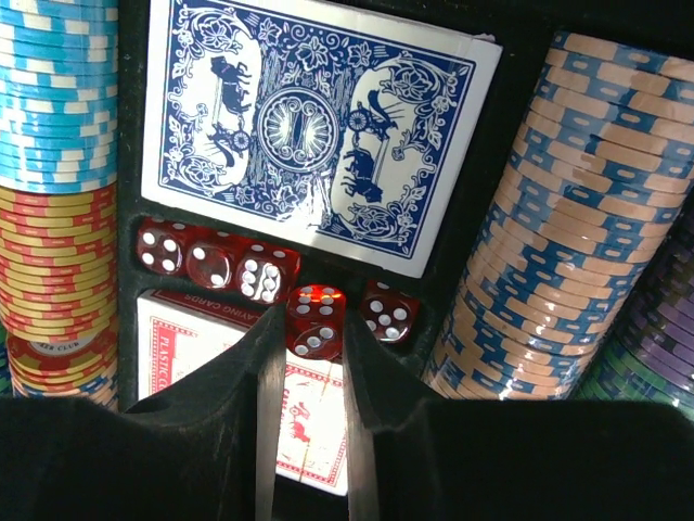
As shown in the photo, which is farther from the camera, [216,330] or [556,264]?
[216,330]

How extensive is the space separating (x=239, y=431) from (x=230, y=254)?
0.291 ft

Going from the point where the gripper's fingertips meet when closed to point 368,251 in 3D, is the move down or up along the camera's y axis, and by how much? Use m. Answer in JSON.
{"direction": "up", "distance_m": 0.021}

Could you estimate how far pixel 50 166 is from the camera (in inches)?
5.02

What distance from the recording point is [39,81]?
0.116 metres

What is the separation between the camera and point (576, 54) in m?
0.096

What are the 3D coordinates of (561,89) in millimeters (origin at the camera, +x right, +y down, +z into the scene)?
(45, -36, 100)

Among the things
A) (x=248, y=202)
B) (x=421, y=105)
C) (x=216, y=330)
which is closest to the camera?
(x=421, y=105)

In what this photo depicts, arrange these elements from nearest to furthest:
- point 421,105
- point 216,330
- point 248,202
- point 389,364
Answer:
point 389,364, point 421,105, point 248,202, point 216,330

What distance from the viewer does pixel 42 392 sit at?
0.547 feet

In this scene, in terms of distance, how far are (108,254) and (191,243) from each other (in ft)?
0.094

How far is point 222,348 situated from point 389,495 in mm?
122

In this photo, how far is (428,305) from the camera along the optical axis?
0.144 meters

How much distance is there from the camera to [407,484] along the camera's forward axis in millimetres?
40

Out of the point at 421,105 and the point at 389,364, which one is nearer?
the point at 389,364

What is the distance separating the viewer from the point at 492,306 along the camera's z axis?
12.0 cm

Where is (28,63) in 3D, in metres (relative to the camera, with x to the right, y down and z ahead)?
(-0.079, -0.049, 0.113)

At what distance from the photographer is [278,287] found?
15.2 cm

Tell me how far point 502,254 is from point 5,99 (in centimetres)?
13.2

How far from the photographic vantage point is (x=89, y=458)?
0.034 meters

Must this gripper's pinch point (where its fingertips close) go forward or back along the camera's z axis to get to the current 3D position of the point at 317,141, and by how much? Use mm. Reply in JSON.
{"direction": "back", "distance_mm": 22}

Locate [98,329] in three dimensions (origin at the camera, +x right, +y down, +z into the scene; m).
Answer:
(-0.088, 0.024, 0.163)

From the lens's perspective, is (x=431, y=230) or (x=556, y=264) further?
(x=431, y=230)

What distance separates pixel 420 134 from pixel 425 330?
61 mm

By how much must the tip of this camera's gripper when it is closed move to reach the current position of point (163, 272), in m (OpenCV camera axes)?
(-0.052, -0.014, 0.008)

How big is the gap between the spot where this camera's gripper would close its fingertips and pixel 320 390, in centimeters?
2.9

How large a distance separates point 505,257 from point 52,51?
12.4 centimetres
